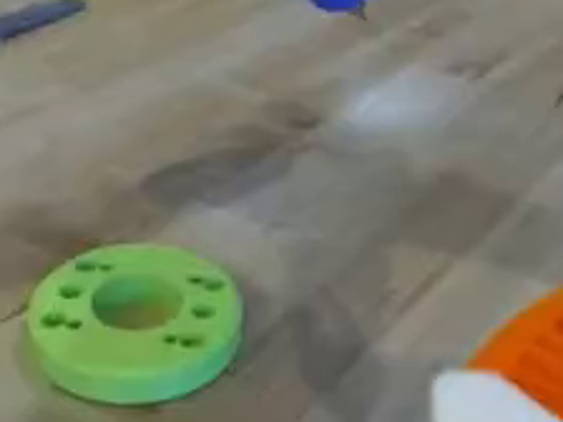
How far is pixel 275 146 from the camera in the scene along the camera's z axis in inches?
21.99

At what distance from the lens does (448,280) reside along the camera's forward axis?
0.459 metres

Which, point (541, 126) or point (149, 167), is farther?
point (541, 126)

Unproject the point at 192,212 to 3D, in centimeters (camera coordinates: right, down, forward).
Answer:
(-4.6, 0.1, 49.6)

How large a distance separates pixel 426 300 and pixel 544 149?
7.28 inches

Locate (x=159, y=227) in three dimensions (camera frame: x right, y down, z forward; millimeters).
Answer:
(-62, 9, 483)

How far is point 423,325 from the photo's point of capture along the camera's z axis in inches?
16.88

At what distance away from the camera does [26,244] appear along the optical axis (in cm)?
46.5

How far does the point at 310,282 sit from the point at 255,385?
0.077 metres

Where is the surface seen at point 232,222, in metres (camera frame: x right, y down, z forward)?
(-0.025, 0.006, 0.491)

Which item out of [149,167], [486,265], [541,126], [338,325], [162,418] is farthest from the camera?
[541,126]

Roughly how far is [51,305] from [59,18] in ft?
1.126

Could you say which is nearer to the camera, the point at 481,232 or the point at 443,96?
the point at 481,232

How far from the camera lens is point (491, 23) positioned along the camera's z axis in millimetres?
741

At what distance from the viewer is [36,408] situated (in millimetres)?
377

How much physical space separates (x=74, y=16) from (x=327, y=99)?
0.681ft

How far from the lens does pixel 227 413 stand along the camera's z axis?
1.240 feet

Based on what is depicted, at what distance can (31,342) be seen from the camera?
386 mm

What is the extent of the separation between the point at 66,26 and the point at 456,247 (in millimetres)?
348

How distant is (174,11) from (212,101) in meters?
0.144

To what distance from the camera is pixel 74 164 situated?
0.529 m

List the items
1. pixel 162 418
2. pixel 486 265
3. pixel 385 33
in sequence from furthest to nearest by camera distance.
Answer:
1. pixel 385 33
2. pixel 486 265
3. pixel 162 418

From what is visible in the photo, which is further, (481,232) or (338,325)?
(481,232)
